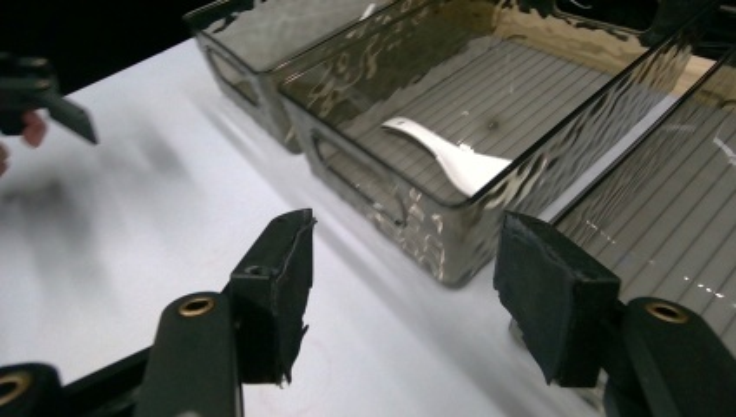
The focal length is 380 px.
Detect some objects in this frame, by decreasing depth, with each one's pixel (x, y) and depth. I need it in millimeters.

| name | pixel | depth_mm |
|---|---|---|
| transparent gray plastic bin | [249, 47] | 392 |
| transparent gray plastic bin | [547, 91] | 311 |
| white spoon | [469, 171] | 254 |
| transparent gray plastic bin | [662, 218] | 221 |

